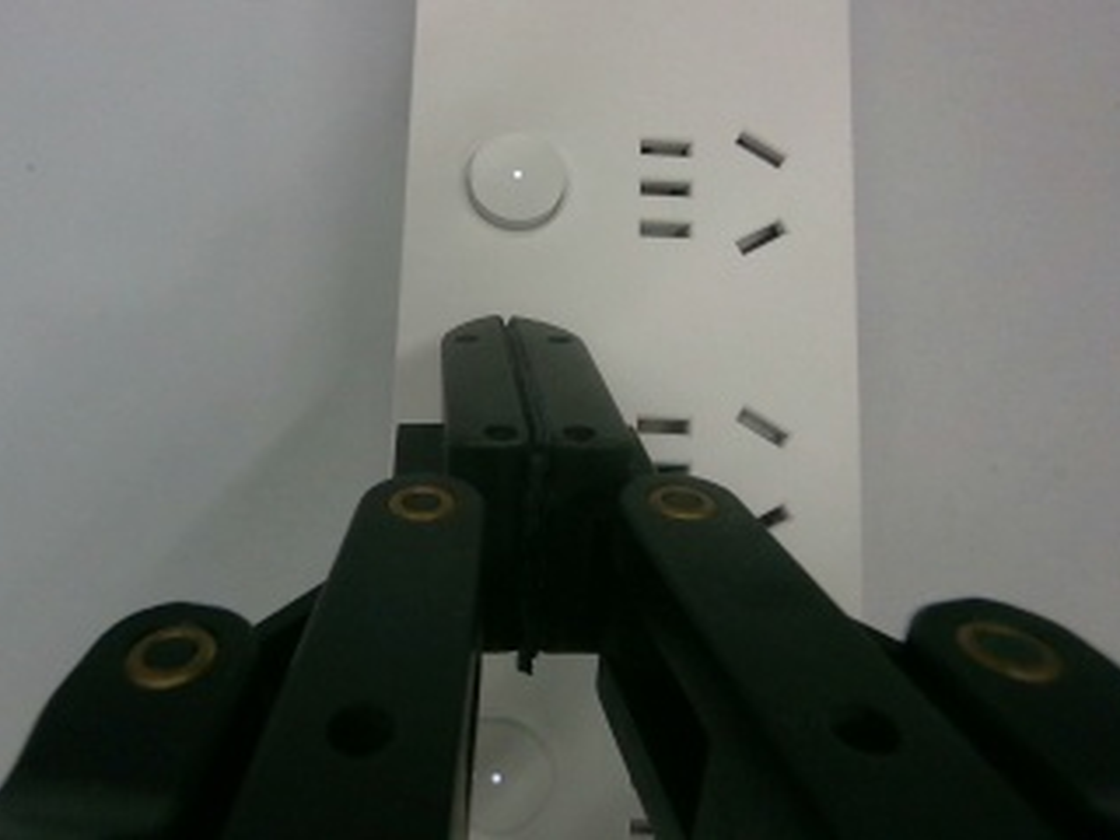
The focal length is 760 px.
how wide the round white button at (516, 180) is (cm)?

1.5 cm

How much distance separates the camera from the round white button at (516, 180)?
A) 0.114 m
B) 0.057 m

A)

